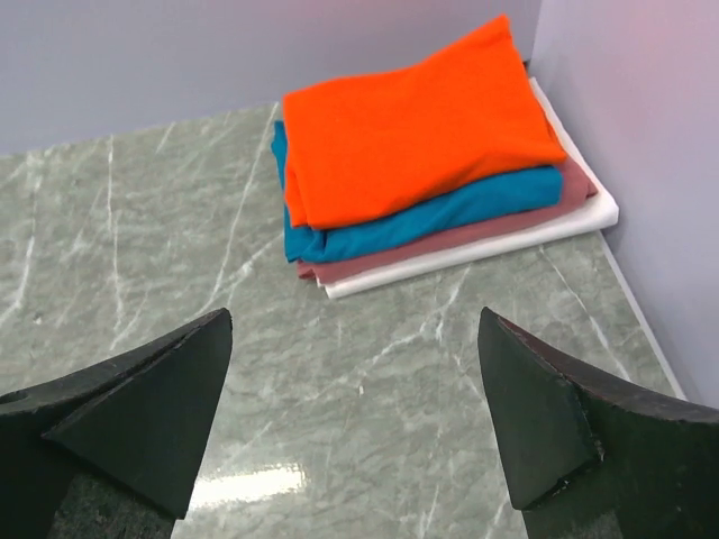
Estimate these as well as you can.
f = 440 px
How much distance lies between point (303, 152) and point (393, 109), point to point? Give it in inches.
4.1 in.
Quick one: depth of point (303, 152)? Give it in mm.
441 mm.
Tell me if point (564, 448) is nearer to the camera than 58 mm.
No.
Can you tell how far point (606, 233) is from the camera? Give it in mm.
485 mm.
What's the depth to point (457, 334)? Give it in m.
0.413 m.
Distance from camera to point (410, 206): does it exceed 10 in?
Yes.
